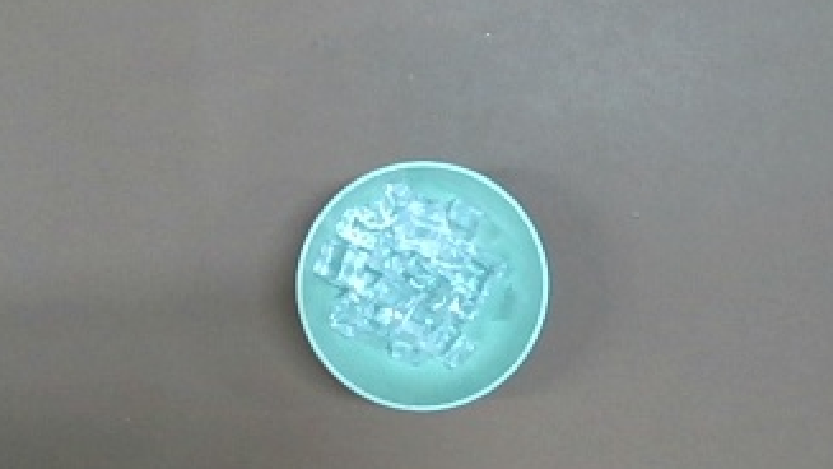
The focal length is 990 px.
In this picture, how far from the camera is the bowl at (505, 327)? About 0.559m from the camera.
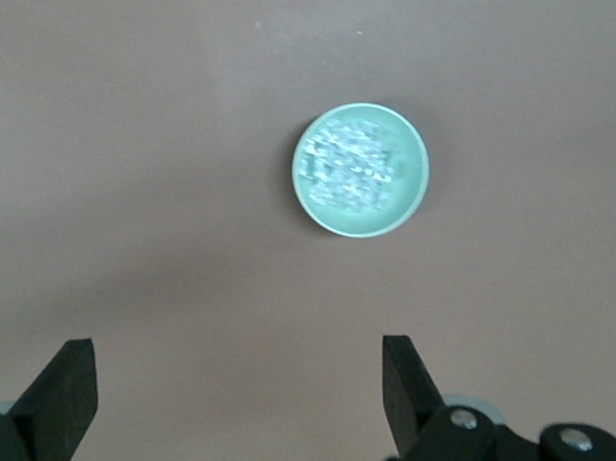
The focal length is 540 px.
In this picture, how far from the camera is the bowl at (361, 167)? About 0.560m from the camera.
